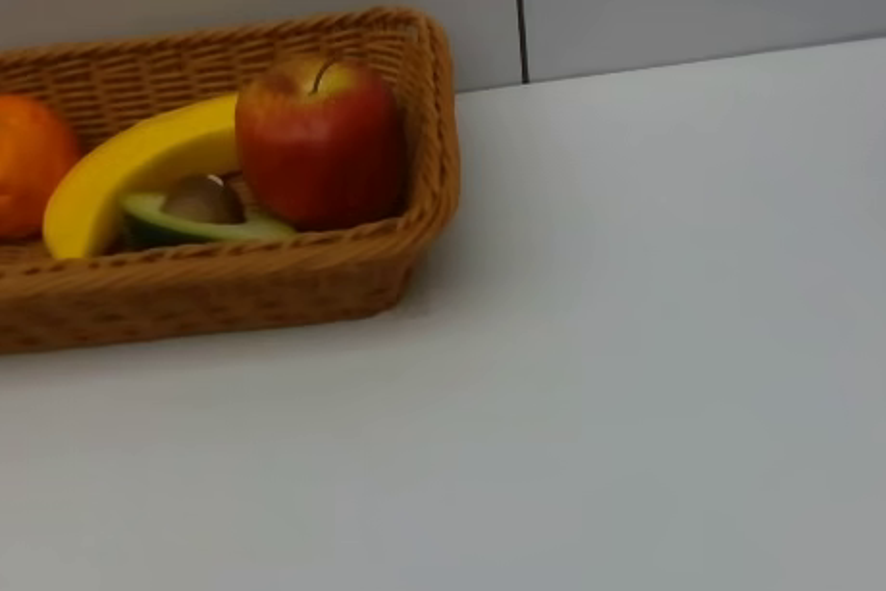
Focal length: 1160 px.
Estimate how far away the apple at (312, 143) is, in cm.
52.5
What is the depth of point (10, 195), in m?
0.560
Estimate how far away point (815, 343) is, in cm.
50.7
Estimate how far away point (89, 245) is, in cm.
54.3
